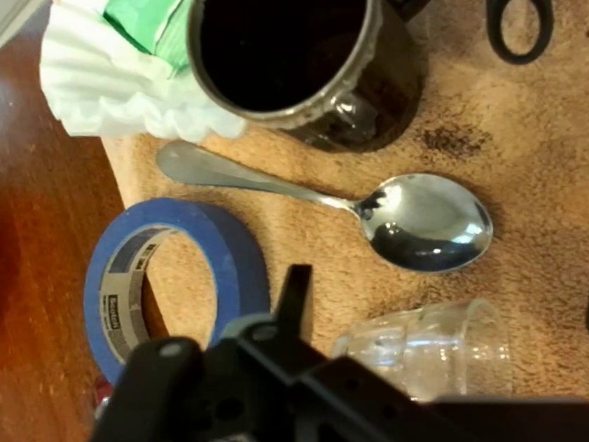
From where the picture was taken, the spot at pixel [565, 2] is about 21 centimeters away.
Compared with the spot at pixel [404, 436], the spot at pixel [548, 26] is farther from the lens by 11 centimeters.
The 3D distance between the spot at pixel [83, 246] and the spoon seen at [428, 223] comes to 23 centimeters.
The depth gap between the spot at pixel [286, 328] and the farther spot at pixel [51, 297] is 24 centimeters.
